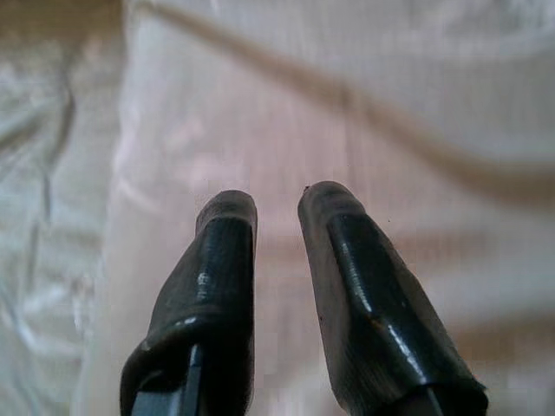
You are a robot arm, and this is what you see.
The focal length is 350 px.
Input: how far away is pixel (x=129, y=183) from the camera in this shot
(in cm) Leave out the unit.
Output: 24.1
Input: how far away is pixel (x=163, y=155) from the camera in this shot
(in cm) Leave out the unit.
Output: 23.4
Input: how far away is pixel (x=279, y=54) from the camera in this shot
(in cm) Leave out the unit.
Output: 23.9
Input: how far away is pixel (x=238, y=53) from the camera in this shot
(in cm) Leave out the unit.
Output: 25.2
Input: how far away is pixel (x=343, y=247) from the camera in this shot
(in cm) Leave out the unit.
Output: 6.5
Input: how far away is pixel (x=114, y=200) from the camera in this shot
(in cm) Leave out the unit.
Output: 24.5
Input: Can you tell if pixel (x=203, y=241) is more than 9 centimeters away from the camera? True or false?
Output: false
